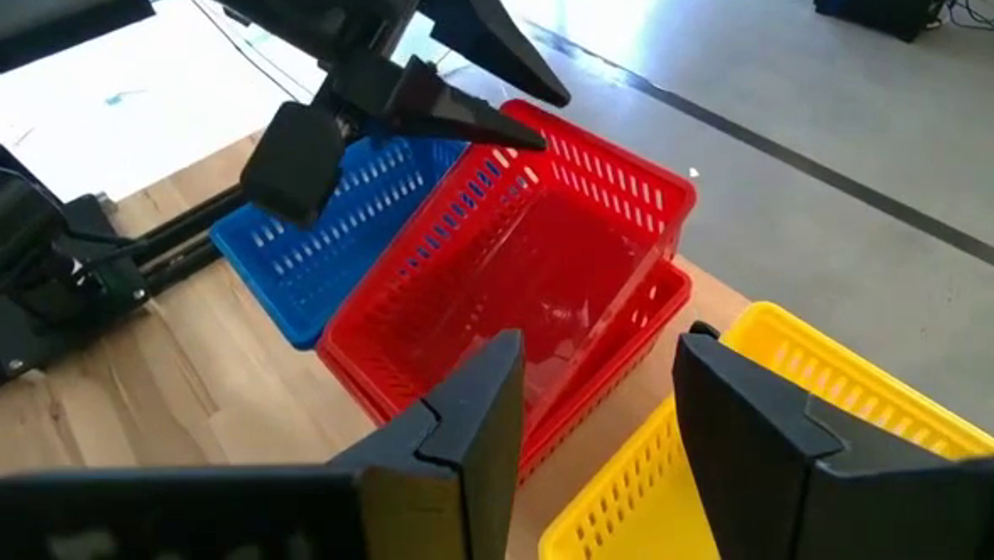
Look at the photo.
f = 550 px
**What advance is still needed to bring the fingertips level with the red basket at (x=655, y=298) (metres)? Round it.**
About 0.19 m.

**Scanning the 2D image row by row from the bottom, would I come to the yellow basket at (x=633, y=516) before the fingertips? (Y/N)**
Y.

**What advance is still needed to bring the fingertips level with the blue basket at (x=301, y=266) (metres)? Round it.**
About 0.23 m.

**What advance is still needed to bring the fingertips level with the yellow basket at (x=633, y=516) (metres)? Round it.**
About 0.20 m.

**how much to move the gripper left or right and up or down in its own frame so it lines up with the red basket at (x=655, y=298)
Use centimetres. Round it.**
Right: 5 cm and down: 7 cm.

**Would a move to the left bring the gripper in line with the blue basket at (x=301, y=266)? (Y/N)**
Y.

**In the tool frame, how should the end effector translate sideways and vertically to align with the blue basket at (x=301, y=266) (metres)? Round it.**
Left: 0.17 m and down: 0.07 m.

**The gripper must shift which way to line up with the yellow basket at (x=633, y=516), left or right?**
Right.

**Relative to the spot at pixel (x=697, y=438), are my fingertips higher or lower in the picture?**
Higher.

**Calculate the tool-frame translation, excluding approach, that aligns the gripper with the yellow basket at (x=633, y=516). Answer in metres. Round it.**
Right: 0.05 m and down: 0.25 m.

